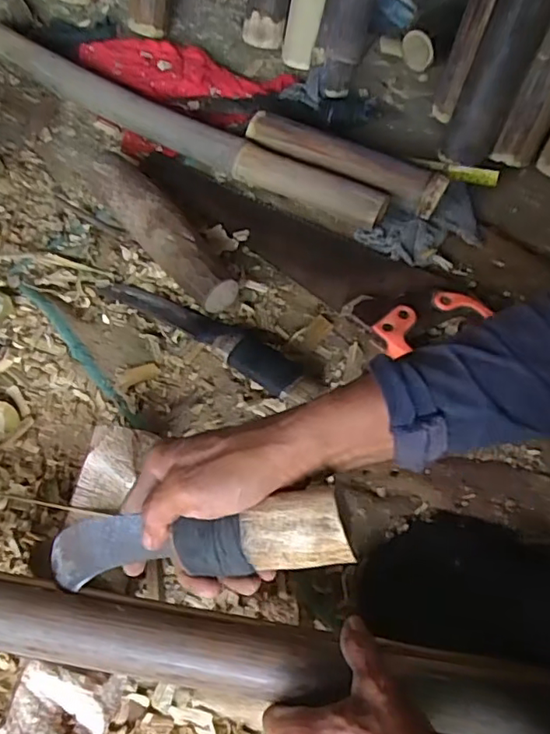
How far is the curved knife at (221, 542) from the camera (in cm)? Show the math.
Edges: (50, 560), (341, 525)
Actual size across the line of sight ≈ 19.5 cm
Size in the image = sqrt((341 - 50)^2 + (560 - 525)^2) = 293 px
Focal length ≈ 560 px
Distance = focal length * actual size / size in the image = 560 * 19.5 / 293 = 37.3 cm
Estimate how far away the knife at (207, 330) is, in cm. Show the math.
Edges: (121, 284), (315, 397)
Actual size across the line of sight ≈ 25.2 cm
Size in the image = sqrt((315 - 121)^2 + (397 - 284)^2) = 225 px
Distance = focal length * actual size / size in the image = 560 * 25.2 / 225 = 62.7 cm
